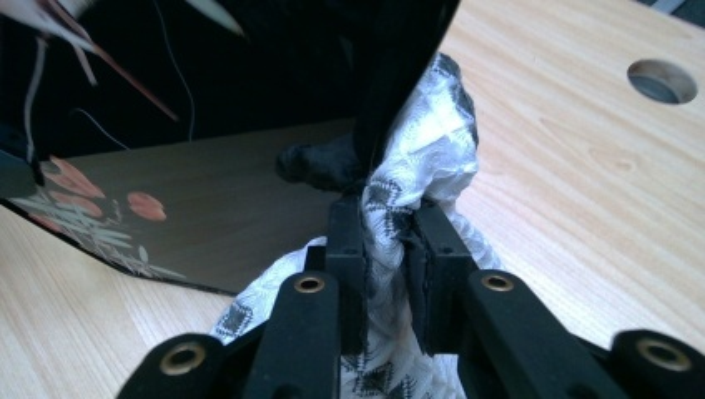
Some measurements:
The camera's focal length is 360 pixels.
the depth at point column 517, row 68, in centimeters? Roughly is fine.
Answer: 29 centimeters
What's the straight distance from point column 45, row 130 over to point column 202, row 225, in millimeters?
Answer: 57 millimeters
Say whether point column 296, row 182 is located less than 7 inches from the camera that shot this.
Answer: yes
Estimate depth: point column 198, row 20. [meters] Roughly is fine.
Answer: 0.08 meters
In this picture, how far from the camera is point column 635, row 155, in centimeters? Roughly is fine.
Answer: 25 centimeters
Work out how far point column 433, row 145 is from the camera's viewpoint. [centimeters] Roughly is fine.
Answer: 8 centimeters
